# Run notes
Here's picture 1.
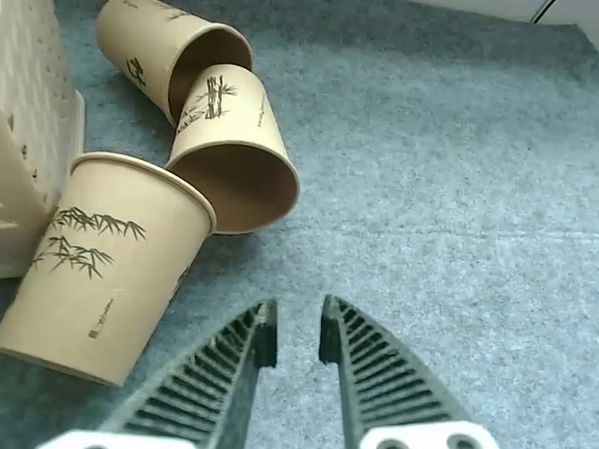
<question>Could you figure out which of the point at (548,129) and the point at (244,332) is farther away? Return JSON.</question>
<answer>{"answer": "point at (548,129)"}</answer>
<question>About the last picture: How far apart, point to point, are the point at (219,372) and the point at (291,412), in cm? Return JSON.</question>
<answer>{"answer_cm": 13.9}</answer>
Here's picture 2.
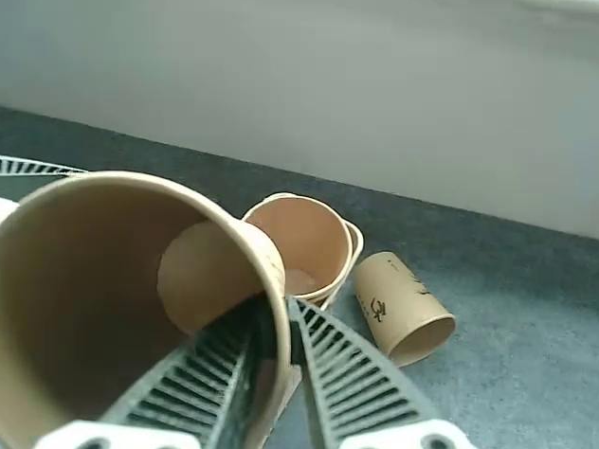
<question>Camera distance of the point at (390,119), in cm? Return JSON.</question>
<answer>{"answer_cm": 42.3}</answer>
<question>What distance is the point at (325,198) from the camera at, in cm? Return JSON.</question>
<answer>{"answer_cm": 53.4}</answer>
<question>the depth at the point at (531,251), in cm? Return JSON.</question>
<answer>{"answer_cm": 47.7}</answer>
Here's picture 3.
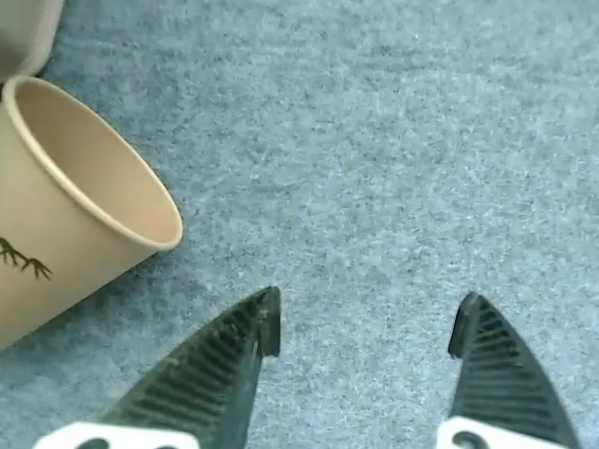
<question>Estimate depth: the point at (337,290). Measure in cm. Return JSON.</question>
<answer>{"answer_cm": 20.7}</answer>
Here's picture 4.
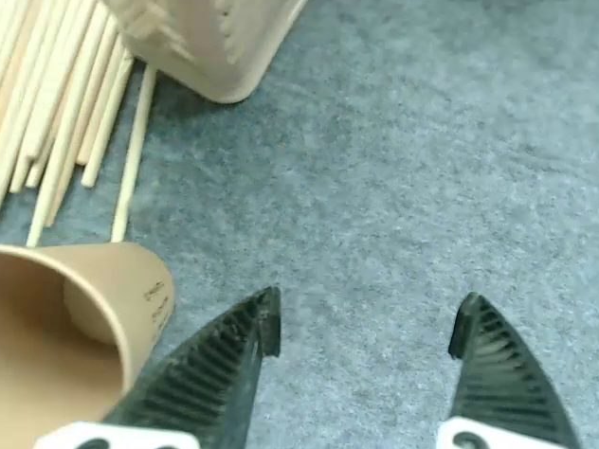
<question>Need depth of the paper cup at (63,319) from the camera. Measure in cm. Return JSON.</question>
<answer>{"answer_cm": 21.7}</answer>
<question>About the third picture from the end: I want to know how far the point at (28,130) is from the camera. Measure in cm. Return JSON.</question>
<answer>{"answer_cm": 61.2}</answer>
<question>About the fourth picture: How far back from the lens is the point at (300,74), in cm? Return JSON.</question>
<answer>{"answer_cm": 23.5}</answer>
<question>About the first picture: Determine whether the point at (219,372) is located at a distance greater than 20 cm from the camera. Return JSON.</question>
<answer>{"answer": false}</answer>
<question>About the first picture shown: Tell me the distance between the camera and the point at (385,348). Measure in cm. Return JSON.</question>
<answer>{"answer_cm": 10.2}</answer>
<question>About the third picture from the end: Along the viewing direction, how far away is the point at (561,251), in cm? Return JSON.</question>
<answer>{"answer_cm": 47.5}</answer>
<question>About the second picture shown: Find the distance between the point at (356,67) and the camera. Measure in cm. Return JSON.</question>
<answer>{"answer_cm": 38.7}</answer>
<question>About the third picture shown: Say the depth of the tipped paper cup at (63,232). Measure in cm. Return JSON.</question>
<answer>{"answer_cm": 13.2}</answer>
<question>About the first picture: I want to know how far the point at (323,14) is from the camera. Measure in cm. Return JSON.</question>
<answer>{"answer_cm": 41.6}</answer>
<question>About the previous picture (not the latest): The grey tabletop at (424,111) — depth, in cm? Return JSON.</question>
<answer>{"answer_cm": 21.0}</answer>
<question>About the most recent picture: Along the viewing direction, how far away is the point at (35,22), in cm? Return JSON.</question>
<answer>{"answer_cm": 22.9}</answer>
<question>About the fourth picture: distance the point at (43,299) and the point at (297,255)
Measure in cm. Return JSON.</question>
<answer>{"answer_cm": 12.3}</answer>
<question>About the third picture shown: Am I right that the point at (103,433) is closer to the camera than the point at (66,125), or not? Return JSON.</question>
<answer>{"answer": true}</answer>
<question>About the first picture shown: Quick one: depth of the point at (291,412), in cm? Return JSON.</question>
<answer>{"answer_cm": 21.8}</answer>
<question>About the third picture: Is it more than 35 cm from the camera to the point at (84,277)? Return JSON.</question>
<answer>{"answer": false}</answer>
